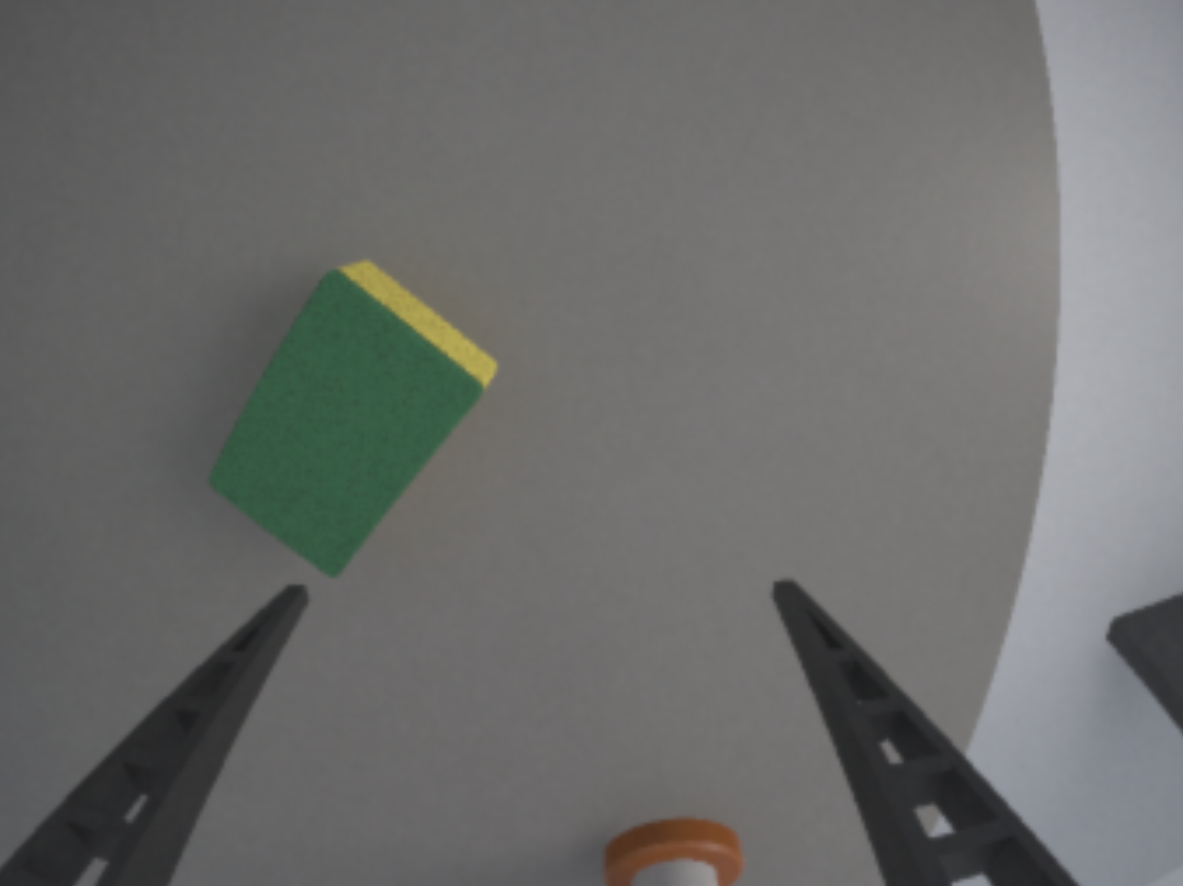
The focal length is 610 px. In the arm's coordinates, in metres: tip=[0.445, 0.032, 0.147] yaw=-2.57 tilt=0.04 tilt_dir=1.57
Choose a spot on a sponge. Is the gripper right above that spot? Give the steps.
Sponge: pixel (348, 414)
Going straight down, the gripper lands at: (556, 432)
Gap right in the image ≈ -0.064 m
Gap up in the image ≈ 0.020 m
Image right, in the arm's axes = (cos(yaw), sin(yaw)) = (cos(-2.57), sin(-2.57)) = (-0.841, -0.541)
Image up, in the arm's axes = (-sin(yaw), cos(yaw)) = (0.541, -0.841)
Move = gap right × image right + gap up × image up = -0.064 × (-0.841, -0.541) + 0.020 × (0.541, -0.841) = (0.065, 0.018) m
New position = tip + move = (0.445, 0.032) + (0.065, 0.018) = (0.510, 0.050) m
Length of the move = √(0.065² + 0.018²) = 0.067 m
Lined up (within 0.02 m)? 0.067 ≥ 0.02, so no
